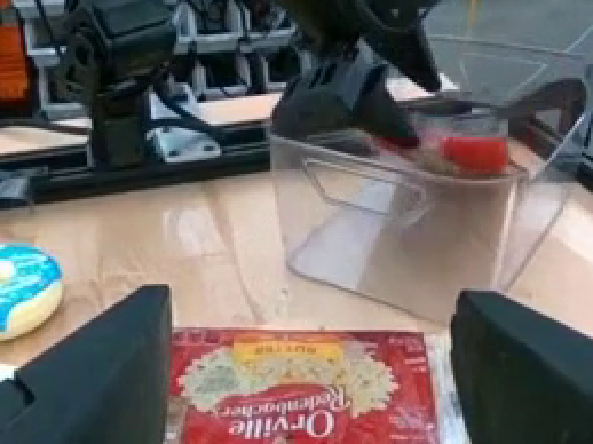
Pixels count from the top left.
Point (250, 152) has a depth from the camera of 67 cm.
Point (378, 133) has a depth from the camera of 46 cm.
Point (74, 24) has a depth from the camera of 57 cm.
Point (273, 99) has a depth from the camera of 82 cm.
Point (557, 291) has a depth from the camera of 50 cm.
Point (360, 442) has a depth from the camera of 37 cm.
